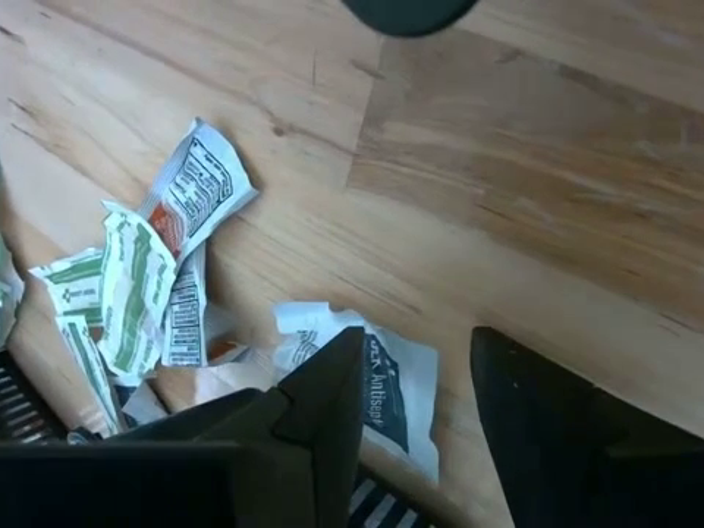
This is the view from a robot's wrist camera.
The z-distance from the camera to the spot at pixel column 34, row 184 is 20.7 centimetres.
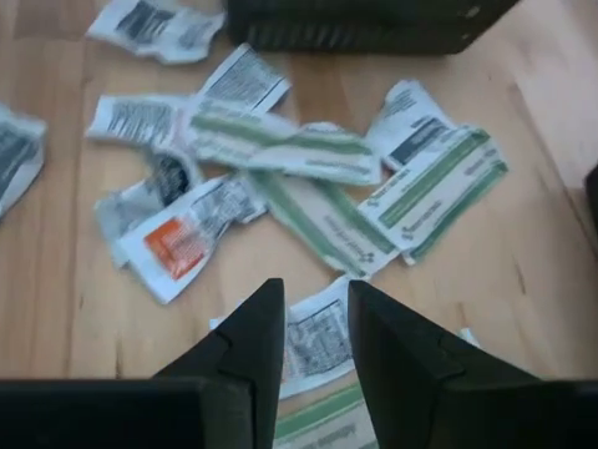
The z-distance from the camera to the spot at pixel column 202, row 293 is 15.2 centimetres.
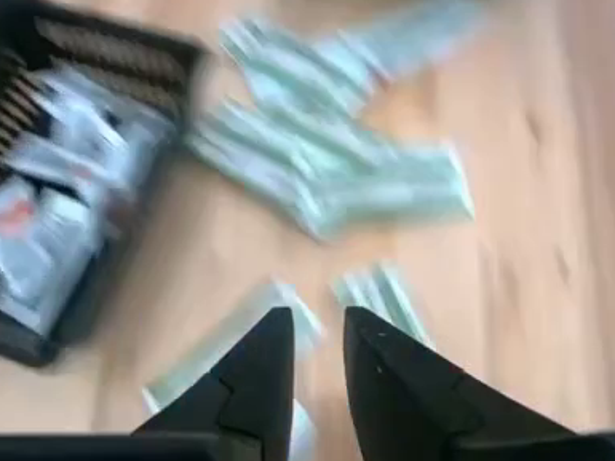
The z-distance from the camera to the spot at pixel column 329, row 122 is 27.8 centimetres.
